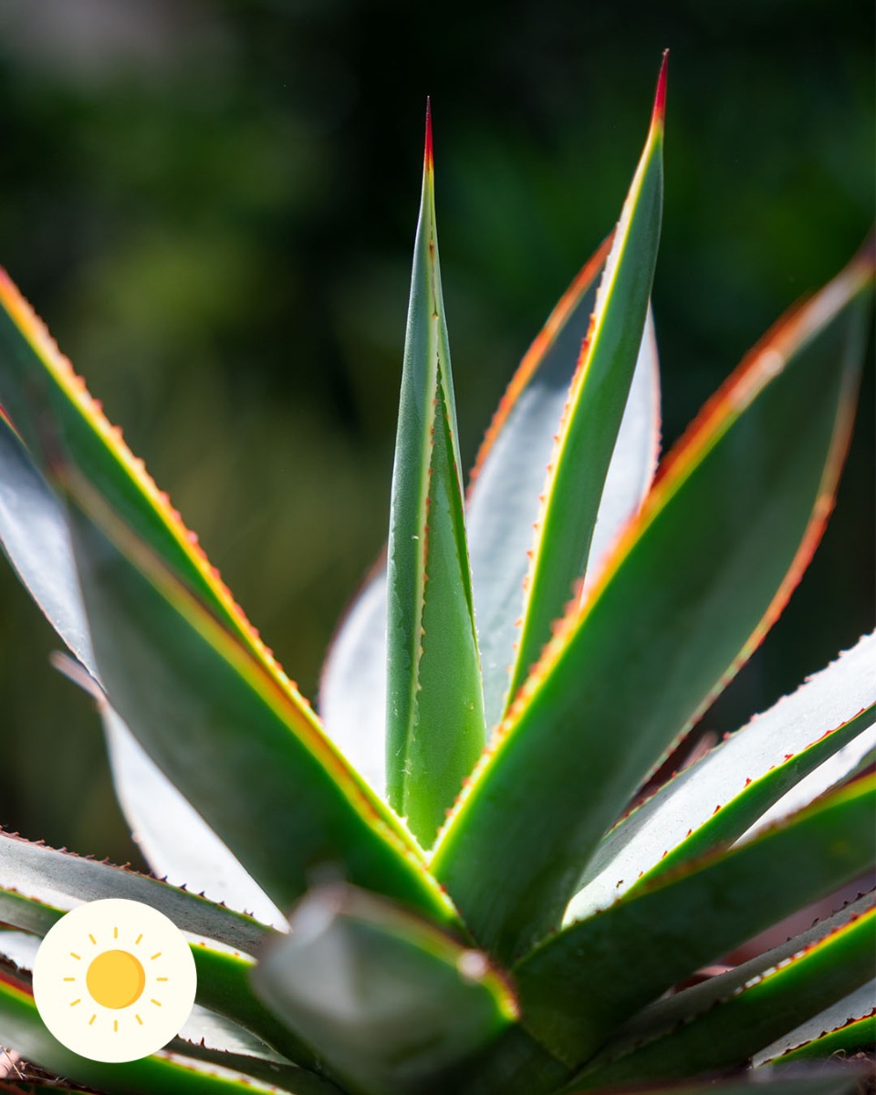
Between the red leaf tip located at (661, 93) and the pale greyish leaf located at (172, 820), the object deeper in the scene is the pale greyish leaf.
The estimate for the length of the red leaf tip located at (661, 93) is 2.1 centimeters.
